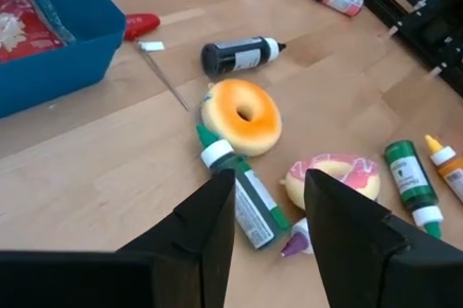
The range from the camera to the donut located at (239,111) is 34.6 cm.
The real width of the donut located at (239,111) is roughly 8.1 cm.
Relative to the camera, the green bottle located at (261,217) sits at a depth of 27.3 cm.
